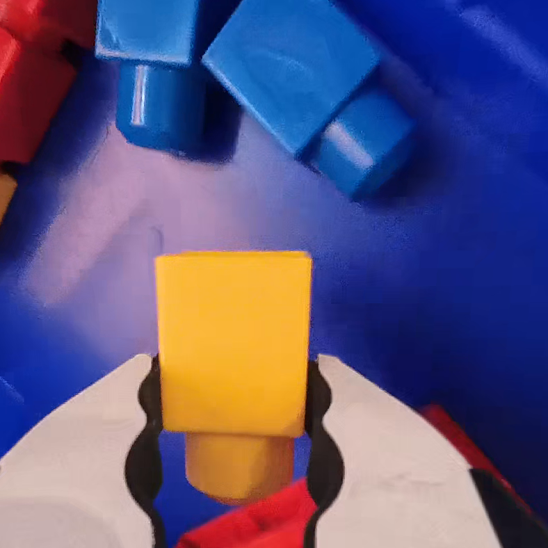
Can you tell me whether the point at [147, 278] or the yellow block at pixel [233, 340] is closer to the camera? the yellow block at pixel [233, 340]
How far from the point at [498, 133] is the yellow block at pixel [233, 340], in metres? 0.102 metres
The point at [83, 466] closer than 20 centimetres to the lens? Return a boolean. true
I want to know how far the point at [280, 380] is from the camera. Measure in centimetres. 11.7 centimetres
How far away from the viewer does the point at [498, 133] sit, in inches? 6.8 inches
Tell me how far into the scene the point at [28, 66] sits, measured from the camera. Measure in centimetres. 19.2 centimetres
